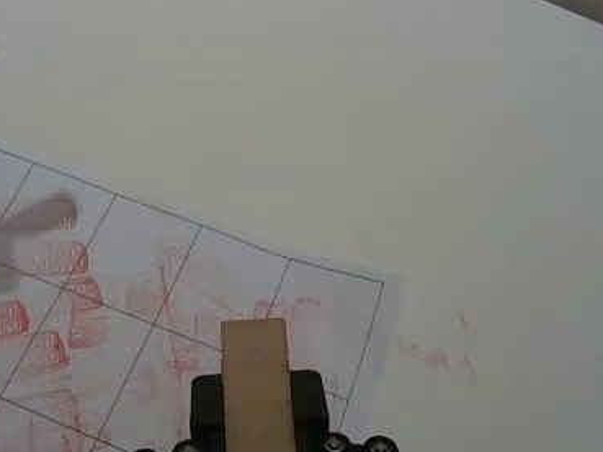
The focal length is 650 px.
At which pixel can you see a stamp, and how far away, in inches?
<259, 410>, 6 inches
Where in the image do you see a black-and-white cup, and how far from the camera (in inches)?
no black-and-white cup visible
